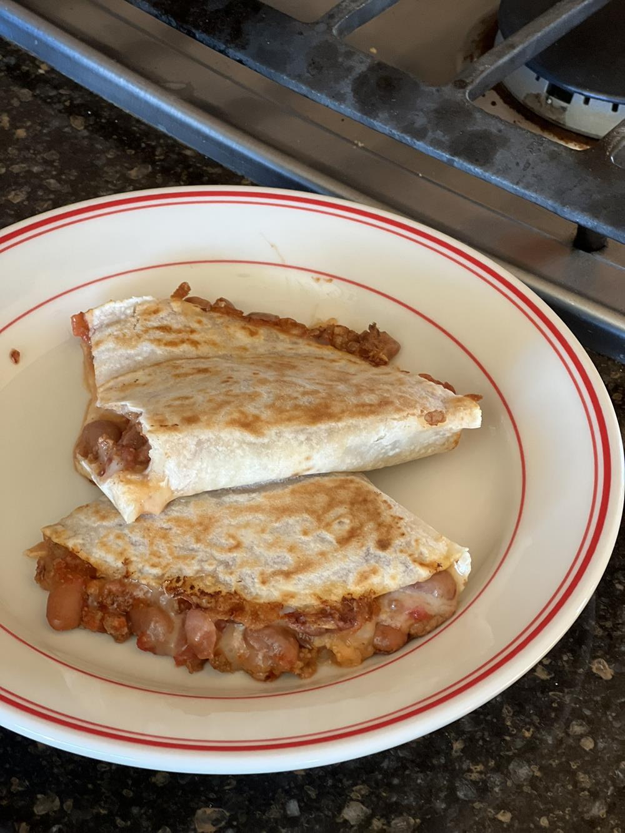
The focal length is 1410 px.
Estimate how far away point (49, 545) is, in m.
0.502
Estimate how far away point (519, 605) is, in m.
0.470
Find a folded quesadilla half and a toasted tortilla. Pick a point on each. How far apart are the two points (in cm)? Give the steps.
Folded quesadilla half: at (257, 574), depth ≈ 48.8 cm
Toasted tortilla: at (269, 544), depth ≈ 49.3 cm
Gap in the image plane ≈ 1.1 cm
Depth gap = 49.3 − 48.8 = 0.5 cm
Distance = √(gap in the image plane² + depth gap²) = √(1.1² + 0.5²) = 1.2 cm
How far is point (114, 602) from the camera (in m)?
0.487
